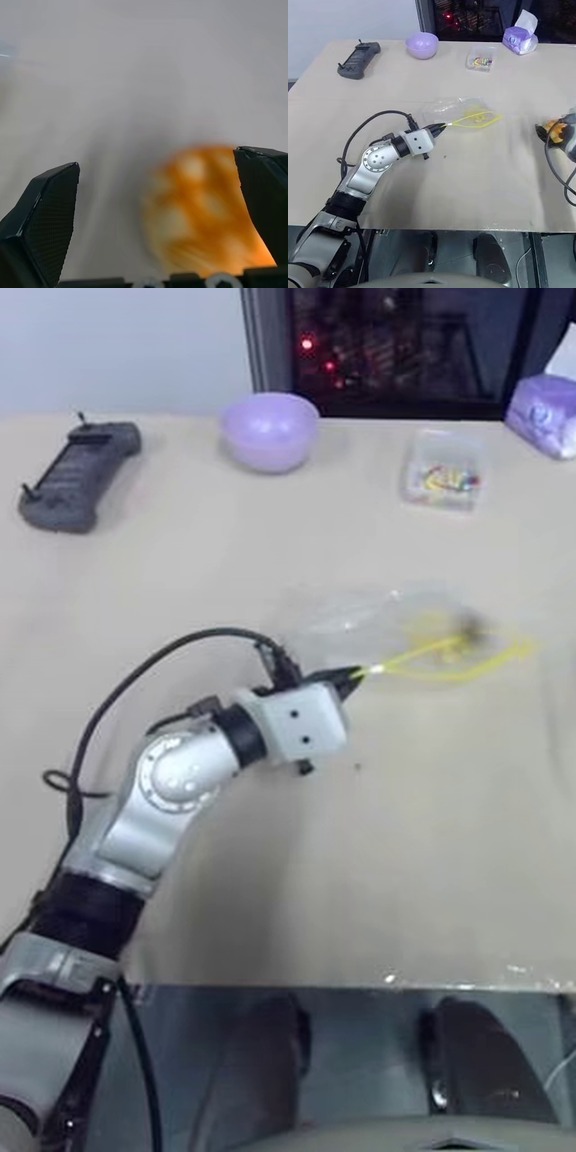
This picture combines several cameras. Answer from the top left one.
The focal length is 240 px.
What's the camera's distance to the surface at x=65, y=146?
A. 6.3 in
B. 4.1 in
A.
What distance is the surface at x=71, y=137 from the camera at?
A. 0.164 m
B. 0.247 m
A.
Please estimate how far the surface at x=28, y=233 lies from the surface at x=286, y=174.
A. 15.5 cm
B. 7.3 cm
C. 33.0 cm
B.
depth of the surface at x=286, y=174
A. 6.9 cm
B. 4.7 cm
A.
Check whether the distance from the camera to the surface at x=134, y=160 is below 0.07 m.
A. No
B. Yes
A.
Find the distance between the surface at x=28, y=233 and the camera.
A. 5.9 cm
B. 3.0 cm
A.
